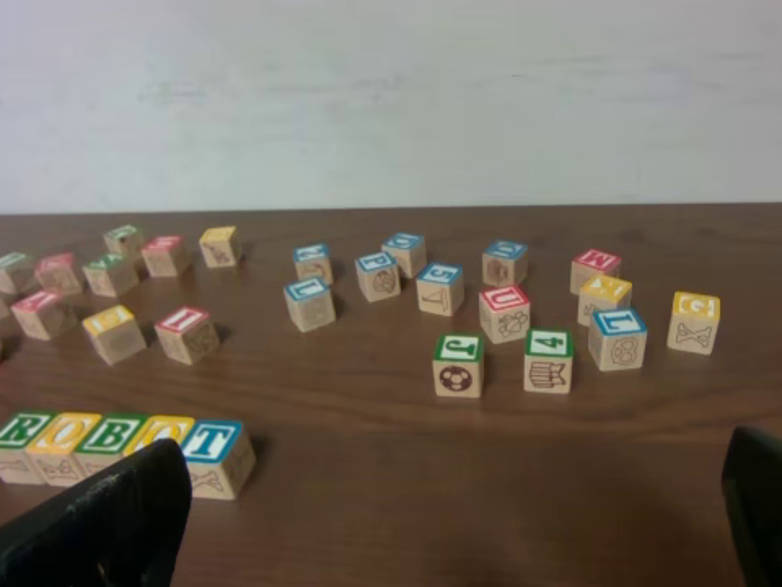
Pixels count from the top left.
The distance from the camera to the pale block at (502, 302) comes out to 38.9 cm.
The pale block at (502, 302) is approximately 3.7 cm in width.
Side to side, the width of the cube at (458, 349) is about 3.1 cm.
The actual distance between the pale block at (502, 302) and the cube at (458, 349) is close to 6.2 cm.
